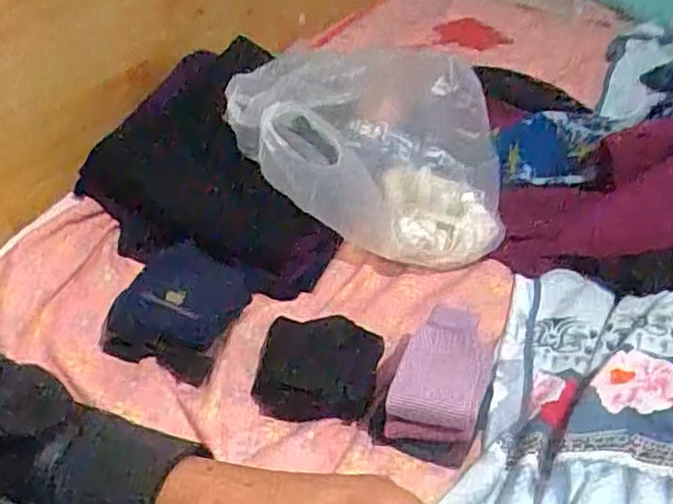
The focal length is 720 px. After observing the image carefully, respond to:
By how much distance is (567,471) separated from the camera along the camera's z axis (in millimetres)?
615

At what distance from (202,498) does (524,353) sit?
0.55 meters

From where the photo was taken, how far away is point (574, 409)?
0.67m

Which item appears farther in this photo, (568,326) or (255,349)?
(568,326)

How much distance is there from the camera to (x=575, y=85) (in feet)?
4.70

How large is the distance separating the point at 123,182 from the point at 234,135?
0.492 ft

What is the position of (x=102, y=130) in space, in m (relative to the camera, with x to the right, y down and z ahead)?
(-0.261, -0.136, 0.806)

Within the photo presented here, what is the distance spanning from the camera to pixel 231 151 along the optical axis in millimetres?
800

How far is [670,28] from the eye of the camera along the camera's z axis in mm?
1322

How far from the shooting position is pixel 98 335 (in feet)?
2.38

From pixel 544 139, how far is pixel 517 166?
59mm

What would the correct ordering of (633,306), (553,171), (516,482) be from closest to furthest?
(516,482)
(633,306)
(553,171)

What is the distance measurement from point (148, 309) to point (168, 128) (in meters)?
0.20

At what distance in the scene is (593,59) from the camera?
133.7cm

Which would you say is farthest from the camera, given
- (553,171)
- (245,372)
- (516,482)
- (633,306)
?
(553,171)

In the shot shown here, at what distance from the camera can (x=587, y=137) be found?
0.98 meters

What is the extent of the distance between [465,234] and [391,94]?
231 millimetres

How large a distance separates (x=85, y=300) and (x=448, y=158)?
454 mm

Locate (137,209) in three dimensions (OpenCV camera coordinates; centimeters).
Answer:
(-23.0, -4.9, 83.3)

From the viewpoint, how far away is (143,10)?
0.67 metres

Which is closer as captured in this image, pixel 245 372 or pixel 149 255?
pixel 245 372

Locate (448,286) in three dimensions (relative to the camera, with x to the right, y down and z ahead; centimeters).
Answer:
(13.1, 4.1, 84.8)

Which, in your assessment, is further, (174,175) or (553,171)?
(553,171)
